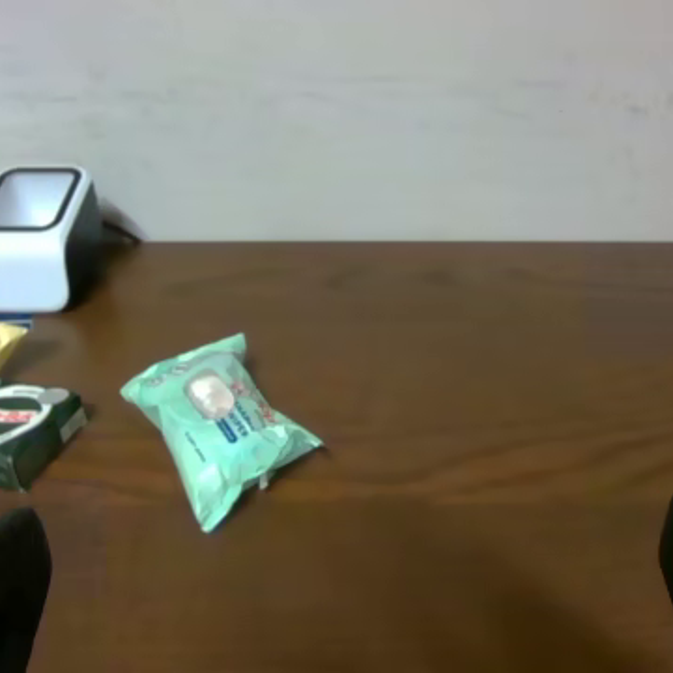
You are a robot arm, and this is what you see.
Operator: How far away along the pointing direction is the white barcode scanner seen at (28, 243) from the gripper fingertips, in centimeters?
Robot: 37.3 cm forward.
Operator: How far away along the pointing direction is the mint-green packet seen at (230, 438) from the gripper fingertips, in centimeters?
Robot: 19.1 cm forward.
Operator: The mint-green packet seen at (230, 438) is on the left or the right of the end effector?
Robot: Left.
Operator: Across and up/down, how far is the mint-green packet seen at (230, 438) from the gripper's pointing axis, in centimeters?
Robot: Move the gripper 5.8 cm to the left and 10.8 cm down.
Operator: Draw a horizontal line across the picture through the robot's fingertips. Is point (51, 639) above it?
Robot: No.
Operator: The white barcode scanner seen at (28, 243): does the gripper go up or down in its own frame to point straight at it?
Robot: The gripper should go down.
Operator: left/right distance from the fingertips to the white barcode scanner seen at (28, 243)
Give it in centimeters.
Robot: 24.0 cm to the left, approximately.
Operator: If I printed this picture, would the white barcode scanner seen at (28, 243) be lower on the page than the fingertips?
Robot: No.
